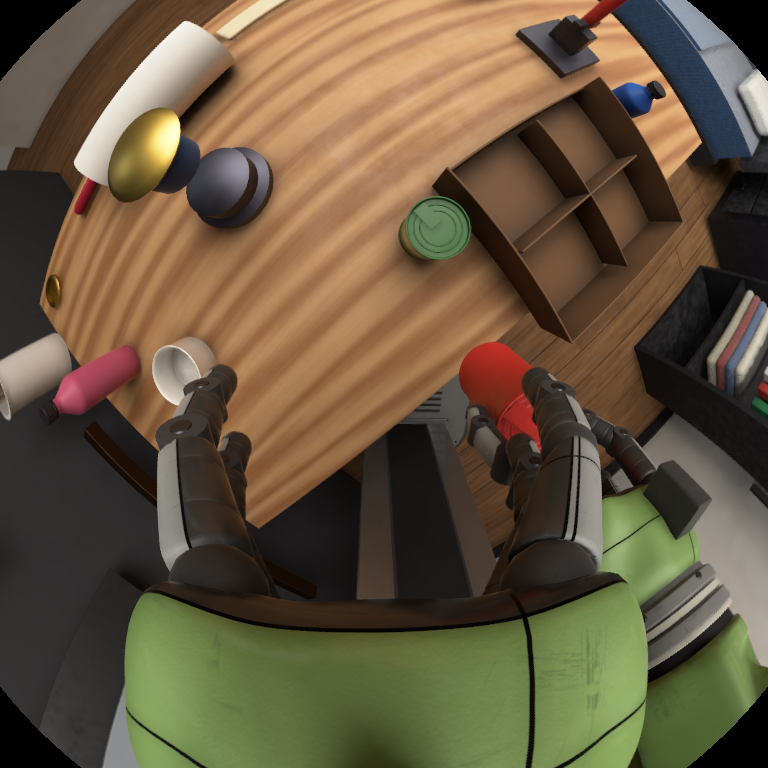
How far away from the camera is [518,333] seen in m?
1.131

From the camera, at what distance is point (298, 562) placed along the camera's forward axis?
0.795m

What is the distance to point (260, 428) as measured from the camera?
1.389 feet

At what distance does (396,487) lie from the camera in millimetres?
691

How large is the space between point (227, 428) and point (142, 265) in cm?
29.4

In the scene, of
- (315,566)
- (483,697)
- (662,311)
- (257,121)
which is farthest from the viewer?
(662,311)

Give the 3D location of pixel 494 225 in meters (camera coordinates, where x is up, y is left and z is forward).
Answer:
(0.157, -0.109, 0.249)

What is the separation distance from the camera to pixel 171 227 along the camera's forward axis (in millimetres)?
294

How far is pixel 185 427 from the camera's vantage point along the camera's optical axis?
0.070m

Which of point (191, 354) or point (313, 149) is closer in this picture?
point (313, 149)

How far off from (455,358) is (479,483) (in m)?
1.277

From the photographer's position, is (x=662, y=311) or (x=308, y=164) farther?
(x=662, y=311)

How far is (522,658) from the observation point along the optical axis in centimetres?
1.9

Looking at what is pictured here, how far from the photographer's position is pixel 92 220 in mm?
263

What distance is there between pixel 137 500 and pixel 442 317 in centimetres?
79.9

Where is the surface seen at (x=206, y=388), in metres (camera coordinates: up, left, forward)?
(-0.002, 0.067, 0.097)

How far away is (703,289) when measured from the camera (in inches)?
38.38

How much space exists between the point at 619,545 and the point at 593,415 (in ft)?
0.401

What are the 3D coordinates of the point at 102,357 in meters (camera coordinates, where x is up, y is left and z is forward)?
(0.040, 0.422, 0.297)

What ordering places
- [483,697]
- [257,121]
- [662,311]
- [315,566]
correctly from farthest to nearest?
[662,311]
[315,566]
[257,121]
[483,697]

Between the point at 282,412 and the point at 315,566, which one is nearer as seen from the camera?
the point at 282,412

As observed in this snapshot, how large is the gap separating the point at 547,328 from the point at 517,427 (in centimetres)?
23.0

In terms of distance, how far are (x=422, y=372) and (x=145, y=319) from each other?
432 millimetres
